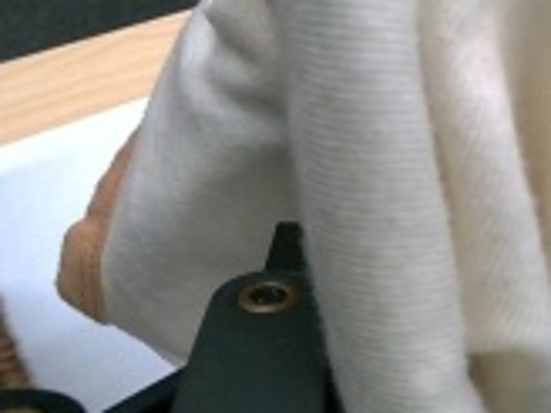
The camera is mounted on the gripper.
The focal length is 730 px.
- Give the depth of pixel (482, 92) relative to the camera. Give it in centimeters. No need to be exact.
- It's roughly 7 cm from the lens.
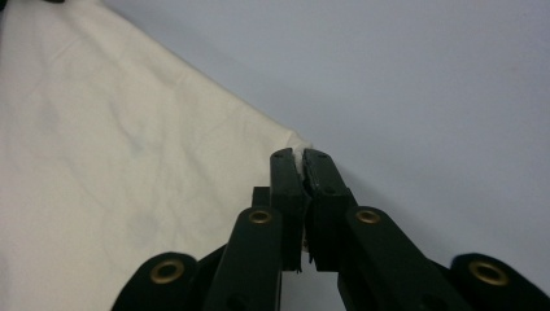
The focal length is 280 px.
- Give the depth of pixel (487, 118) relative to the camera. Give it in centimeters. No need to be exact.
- It's roughly 18 cm from the lens.
